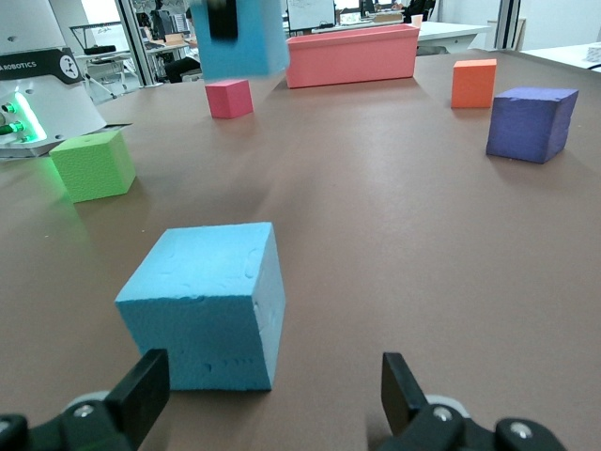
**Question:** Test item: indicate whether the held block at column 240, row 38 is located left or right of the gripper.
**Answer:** Should be left.

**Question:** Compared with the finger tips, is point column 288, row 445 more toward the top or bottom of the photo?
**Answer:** Point column 288, row 445 is nearer the bottom of the photo than the finger tips.

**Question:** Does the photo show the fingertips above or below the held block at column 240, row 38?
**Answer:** The fingertips appear below the held block at column 240, row 38 in the photo.

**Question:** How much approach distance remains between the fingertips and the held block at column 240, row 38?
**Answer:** Around 18.2 centimetres forward.

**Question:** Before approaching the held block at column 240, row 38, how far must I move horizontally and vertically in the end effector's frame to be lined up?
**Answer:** The gripper should go 4.2 centimetres to the left and 20.7 centimetres up.

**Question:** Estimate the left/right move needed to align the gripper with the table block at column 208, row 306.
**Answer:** Best guess: 2.8 centimetres to the left.

